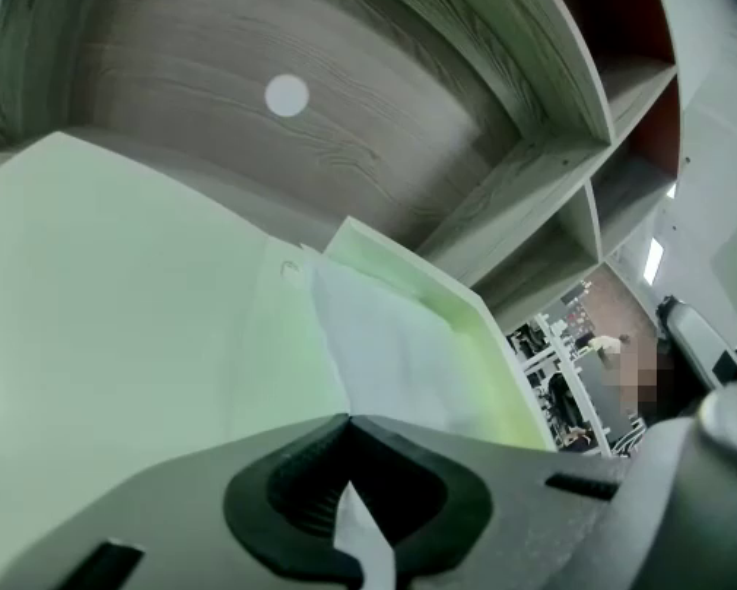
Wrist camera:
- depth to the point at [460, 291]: 263mm
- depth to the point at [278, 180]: 274mm
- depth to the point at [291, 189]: 288mm
